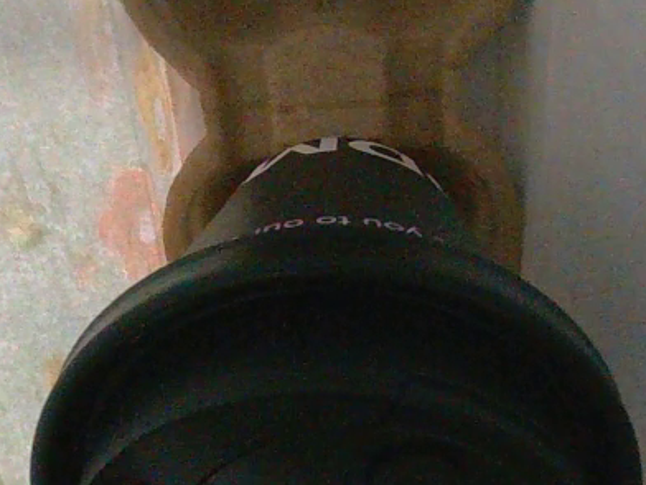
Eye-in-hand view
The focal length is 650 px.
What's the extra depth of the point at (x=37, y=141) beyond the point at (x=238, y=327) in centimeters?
12.5 cm farther.
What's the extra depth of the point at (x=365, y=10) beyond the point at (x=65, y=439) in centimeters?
10.2 cm farther.
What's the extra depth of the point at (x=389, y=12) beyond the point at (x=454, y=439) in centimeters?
11.8 cm farther.
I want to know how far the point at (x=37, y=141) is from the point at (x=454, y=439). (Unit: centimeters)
Best guess: 17.6 cm.
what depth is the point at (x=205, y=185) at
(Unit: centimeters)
The point at (x=205, y=185) sits about 19.5 cm away.
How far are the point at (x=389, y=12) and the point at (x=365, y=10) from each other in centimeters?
Best guess: 0.7 cm.
